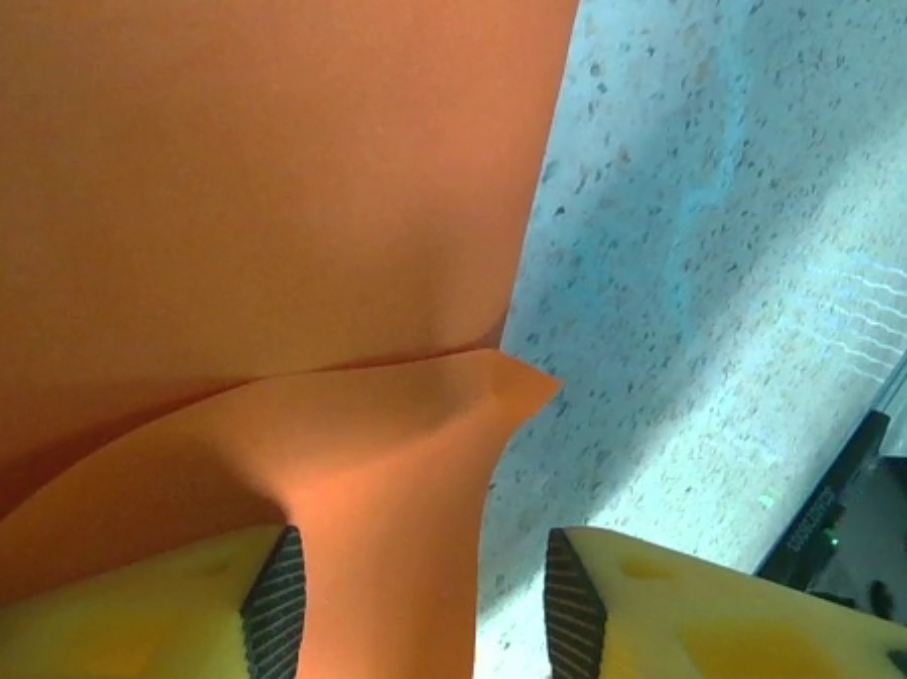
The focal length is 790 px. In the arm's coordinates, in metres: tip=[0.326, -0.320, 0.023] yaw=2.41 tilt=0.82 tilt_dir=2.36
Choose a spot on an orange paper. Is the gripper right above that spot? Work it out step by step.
Orange paper: pixel (373, 559)
Where the gripper would land: (348, 507)
Gap right in the picture ≈ 0.004 m
Gap up in the picture ≈ -0.014 m
Picture right, in the arm's axes = (cos(yaw), sin(yaw)) = (cos(2.41), sin(2.41)) = (-0.744, 0.668)
Picture up, in the arm's axes = (-sin(yaw), cos(yaw)) = (-0.668, -0.744)
Move = gap right × picture right + gap up × picture up = 0.004 × (-0.744, 0.668) + (-0.014) × (-0.668, -0.744) = (0.006, 0.013) m
Goal = tip + move = (0.326, -0.320) + (0.006, 0.013) = (0.332, -0.307) m
Length of the move = √(0.006² + 0.013²) = 0.014 m
Lined up (within 0.02 m)? 0.014 < 0.02, so yes
